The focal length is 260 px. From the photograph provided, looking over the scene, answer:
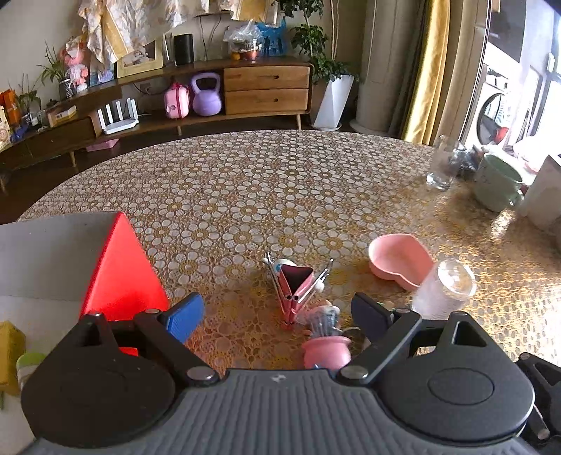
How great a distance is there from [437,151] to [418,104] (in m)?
1.250

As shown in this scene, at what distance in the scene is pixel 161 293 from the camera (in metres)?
0.195

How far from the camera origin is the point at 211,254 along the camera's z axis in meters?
0.261

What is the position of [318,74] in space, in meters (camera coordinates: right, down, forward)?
(0.238, -0.925, 1.316)

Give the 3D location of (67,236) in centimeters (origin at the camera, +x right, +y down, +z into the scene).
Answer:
(-15.6, 0.3, 14.8)

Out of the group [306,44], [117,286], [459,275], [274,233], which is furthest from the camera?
[306,44]

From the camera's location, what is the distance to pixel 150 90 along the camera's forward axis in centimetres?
143.5

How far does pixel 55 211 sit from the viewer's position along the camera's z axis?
30.7 centimetres

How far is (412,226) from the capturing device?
0.300 meters

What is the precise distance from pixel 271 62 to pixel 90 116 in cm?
112.5

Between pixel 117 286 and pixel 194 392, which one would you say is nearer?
pixel 194 392

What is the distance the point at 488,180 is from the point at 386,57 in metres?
1.385

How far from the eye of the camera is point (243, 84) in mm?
1296

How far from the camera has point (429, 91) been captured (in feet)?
3.917

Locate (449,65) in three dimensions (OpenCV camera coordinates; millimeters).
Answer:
(1025, -1002, 1068)

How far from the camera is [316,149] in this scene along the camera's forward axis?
432 millimetres

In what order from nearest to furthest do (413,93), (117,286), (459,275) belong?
1. (117,286)
2. (459,275)
3. (413,93)

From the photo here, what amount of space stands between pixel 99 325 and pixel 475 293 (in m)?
0.325

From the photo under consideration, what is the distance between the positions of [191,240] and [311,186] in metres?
0.174

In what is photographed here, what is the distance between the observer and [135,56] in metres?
1.209

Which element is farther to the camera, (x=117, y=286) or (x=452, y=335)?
(x=117, y=286)

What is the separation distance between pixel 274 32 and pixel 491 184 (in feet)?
5.307

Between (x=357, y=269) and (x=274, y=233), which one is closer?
(x=357, y=269)
